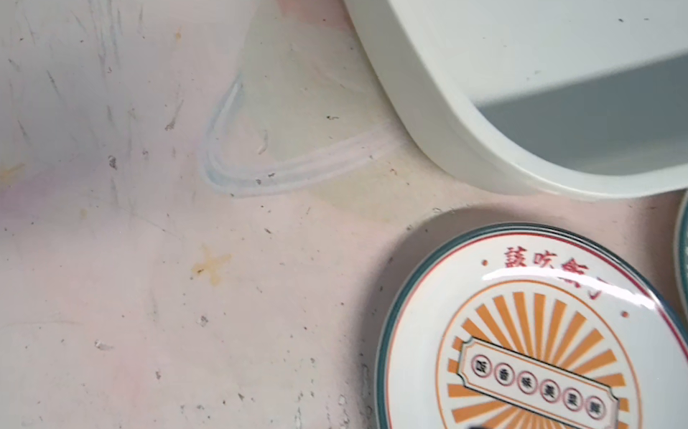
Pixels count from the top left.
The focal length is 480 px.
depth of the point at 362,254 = 30 centimeters
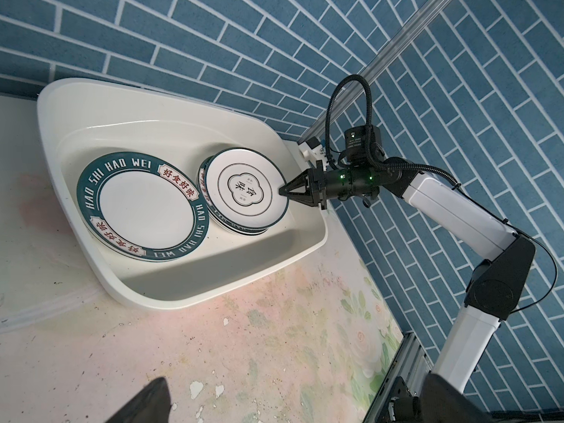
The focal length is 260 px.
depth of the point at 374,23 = 64 centimeters
